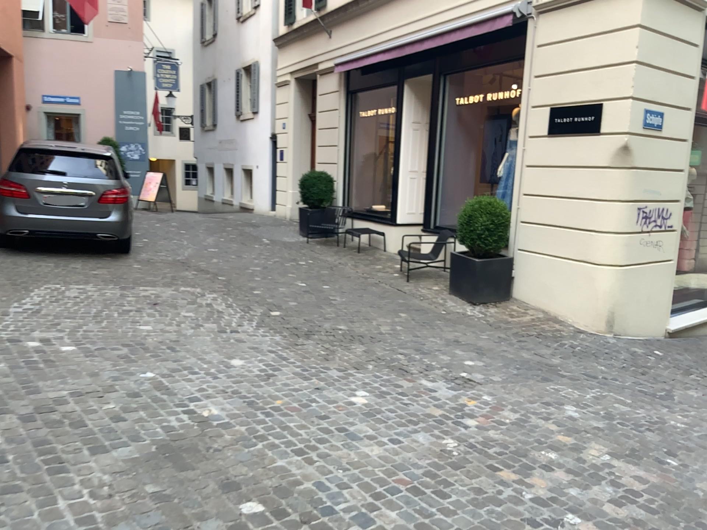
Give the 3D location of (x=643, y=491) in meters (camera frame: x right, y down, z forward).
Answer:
(1.62, 1.24, 3.26)

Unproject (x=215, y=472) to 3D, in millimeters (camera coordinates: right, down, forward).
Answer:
(-624, 976, 2812)

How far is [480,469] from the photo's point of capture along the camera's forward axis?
10.6 ft

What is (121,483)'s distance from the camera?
2.60 metres

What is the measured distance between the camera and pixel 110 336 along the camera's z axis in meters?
4.85

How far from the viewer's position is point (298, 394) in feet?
13.1

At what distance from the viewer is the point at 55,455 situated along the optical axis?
9.10ft

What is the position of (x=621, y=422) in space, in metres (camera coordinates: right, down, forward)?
(1.98, 1.13, 4.30)

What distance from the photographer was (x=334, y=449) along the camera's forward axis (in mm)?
3232

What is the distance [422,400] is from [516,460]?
958 mm

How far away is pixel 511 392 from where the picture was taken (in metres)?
4.72

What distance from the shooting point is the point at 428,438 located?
3.57m

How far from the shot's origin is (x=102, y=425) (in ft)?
10.4

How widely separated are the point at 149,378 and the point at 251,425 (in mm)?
965

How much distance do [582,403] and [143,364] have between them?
10.9 feet
